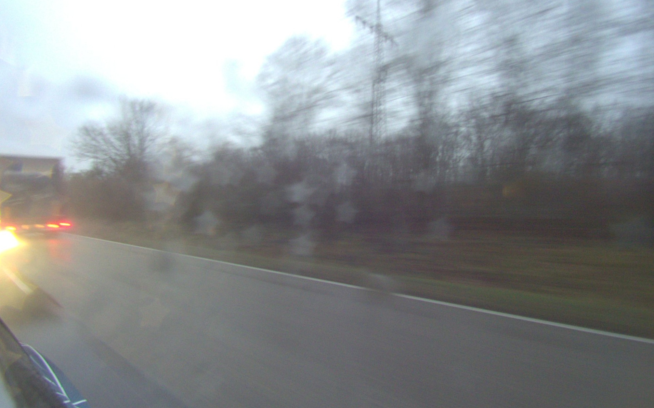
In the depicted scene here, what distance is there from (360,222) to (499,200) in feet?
14.0

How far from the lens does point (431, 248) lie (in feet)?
29.0

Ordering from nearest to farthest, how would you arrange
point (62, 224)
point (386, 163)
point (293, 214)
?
point (386, 163), point (293, 214), point (62, 224)

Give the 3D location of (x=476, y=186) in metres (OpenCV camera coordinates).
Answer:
(4.06, -0.46, 9.35)

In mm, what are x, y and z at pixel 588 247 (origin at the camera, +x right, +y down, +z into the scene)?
(5330, 863, 7048)

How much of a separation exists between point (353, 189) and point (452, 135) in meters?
3.49

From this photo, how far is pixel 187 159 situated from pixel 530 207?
19.2 m

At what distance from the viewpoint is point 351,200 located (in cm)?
1400

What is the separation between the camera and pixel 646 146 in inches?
280

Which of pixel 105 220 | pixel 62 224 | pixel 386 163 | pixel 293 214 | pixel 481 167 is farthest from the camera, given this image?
pixel 105 220

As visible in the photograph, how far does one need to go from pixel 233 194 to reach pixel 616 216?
1549 cm

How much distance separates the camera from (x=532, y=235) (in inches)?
314

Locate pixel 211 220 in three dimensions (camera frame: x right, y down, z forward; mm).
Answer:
(-5954, 842, 17536)

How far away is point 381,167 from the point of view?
35.2 feet

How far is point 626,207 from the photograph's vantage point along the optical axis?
710 centimetres

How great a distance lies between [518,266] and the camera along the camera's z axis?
7.27 m

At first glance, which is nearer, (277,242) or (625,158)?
(625,158)

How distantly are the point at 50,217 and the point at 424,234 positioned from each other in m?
16.6

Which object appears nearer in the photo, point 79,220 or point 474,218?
point 474,218

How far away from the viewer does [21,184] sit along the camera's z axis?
1471cm

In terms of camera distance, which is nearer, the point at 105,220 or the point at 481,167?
the point at 481,167

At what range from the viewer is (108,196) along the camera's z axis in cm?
2842

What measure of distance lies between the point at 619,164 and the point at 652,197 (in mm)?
896
